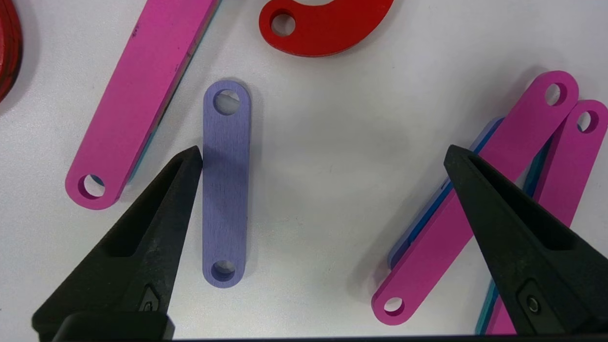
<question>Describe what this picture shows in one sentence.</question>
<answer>Two black gripper fingers reach over a pale surface scattered with colourful flat pieces that have holes in their ends, including pink, purple and blue strips and a curved red piece.</answer>
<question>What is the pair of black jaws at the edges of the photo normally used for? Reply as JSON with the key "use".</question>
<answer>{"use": "gripping and picking up objects"}</answer>
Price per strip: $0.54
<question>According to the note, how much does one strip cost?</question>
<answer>One strip costs $0.54.</answer>
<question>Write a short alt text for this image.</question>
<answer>A gripper's view of colourful strips with holes at their ends on a white surface.</answer>
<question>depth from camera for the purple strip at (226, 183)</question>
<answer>Around 5.0 inches.</answer>
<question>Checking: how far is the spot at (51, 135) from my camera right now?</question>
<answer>Around 4.9 inches.</answer>
